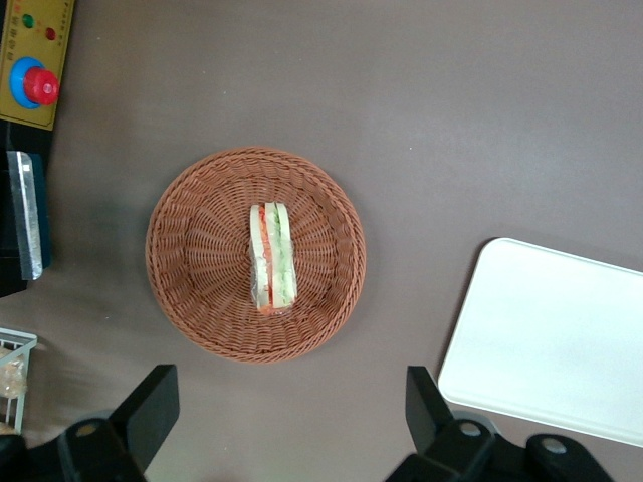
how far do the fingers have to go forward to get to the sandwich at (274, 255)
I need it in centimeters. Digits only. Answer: 33
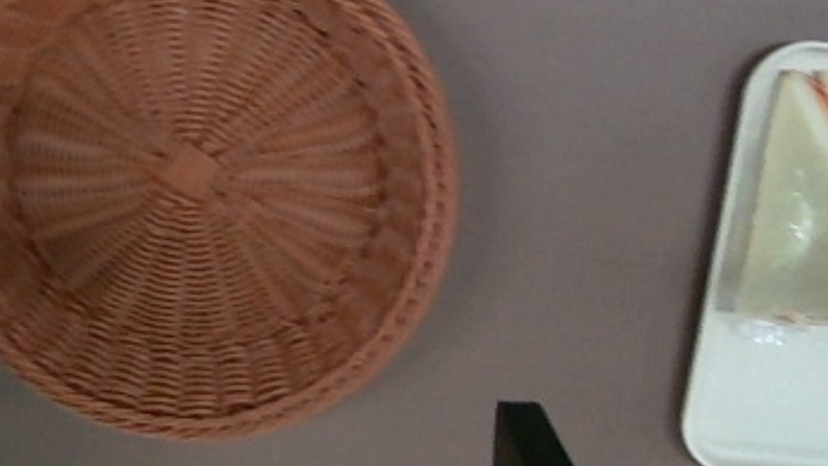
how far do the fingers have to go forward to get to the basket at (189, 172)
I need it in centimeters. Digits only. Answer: 37
